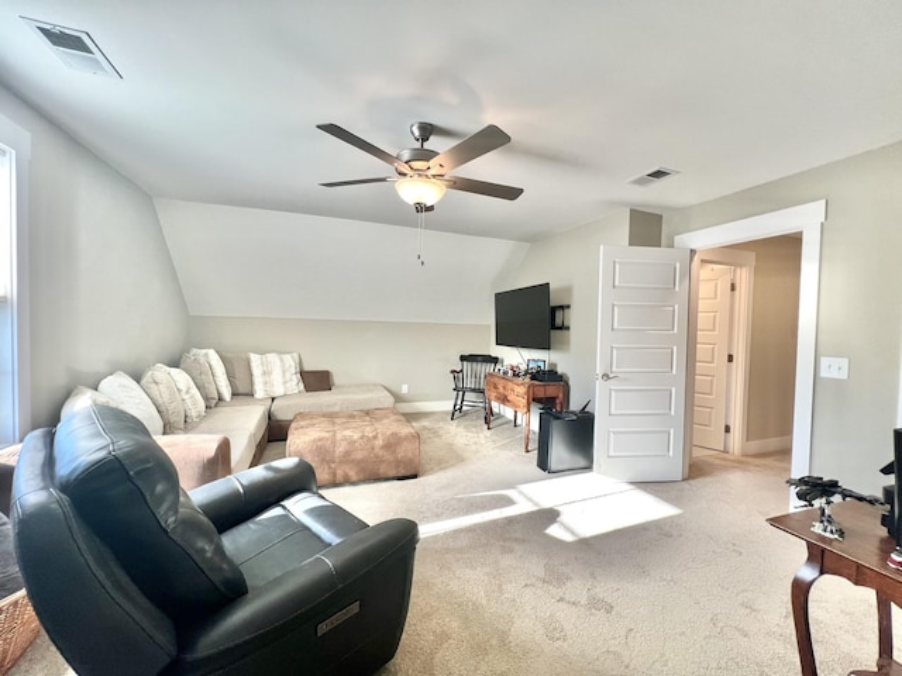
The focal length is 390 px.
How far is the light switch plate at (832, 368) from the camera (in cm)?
241.6
